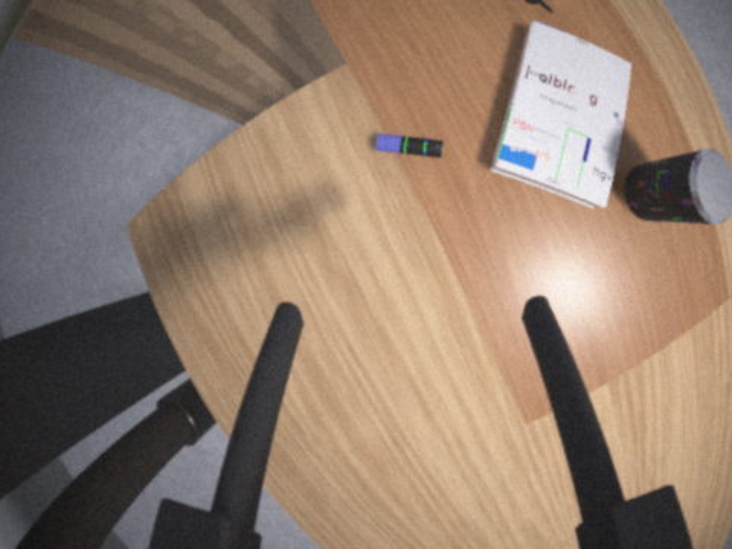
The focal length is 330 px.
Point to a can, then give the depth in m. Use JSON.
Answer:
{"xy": [682, 189], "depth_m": 0.176}

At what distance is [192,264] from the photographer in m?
0.399

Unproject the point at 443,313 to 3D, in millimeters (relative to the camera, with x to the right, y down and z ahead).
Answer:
(81, 41, 342)

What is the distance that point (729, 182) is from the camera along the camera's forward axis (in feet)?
0.485

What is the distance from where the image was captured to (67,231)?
1.451 meters

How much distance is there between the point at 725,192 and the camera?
5.94 inches

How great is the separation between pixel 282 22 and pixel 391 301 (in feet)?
2.211

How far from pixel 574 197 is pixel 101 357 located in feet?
4.556

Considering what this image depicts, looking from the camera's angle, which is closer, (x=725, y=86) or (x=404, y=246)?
(x=404, y=246)

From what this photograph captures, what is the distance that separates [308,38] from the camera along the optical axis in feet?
2.253

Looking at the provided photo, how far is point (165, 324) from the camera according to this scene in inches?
16.84

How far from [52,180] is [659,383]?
2824mm

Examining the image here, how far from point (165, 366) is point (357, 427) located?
1.175 m

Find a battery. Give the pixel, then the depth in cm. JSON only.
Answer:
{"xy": [409, 145], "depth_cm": 30.4}

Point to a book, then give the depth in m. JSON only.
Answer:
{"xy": [565, 116], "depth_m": 0.256}

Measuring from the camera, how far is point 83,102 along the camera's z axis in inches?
51.68

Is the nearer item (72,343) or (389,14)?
(389,14)

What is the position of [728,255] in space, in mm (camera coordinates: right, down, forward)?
(472, -26, 247)

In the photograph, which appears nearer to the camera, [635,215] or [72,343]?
[635,215]

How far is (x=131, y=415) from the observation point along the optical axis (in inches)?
60.75
